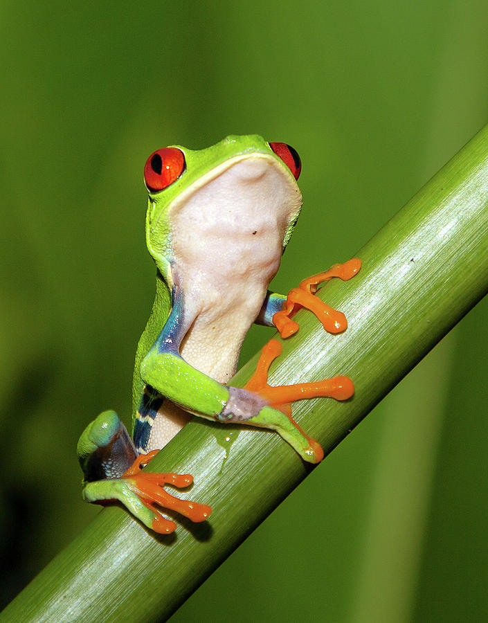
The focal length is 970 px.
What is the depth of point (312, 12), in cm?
14.5
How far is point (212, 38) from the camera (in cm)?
14.2
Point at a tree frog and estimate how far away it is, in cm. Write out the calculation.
Location: (210, 318)
Opposite edges: (152, 528), (260, 138)
Apparent span = sqrt((260 - 152)^2 + (528 - 138)^2) = 405 px
Real span: about 5.0 cm
Distance = focal length * real span / apparent span = 970 * 5.0 / 405 = 12.0 cm
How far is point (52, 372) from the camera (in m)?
0.147
